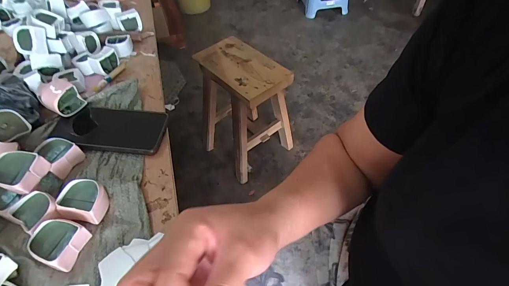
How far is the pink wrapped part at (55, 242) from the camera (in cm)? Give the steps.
Edges: (71, 220), (44, 264)
Actual size ~ 5.6 cm
Size in the image = sqrt((71 - 44)**2 + (264 - 220)**2) = 52 px
Focal length ~ 290 px
Depth = focal length * actual size / size in the image = 290 * 5.6 / 52 = 31.2 cm
